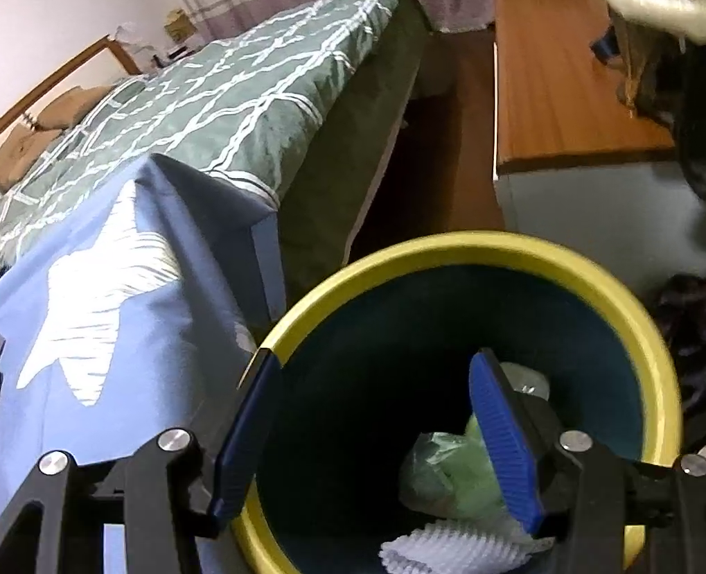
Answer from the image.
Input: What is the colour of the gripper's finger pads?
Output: Blue
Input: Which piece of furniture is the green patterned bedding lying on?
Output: The bed
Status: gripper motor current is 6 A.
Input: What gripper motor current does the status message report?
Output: The reported gripper motor current is 6 A.
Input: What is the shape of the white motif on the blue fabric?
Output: A star
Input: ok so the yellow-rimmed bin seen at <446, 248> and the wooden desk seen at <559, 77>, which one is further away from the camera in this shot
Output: The wooden desk is farther.
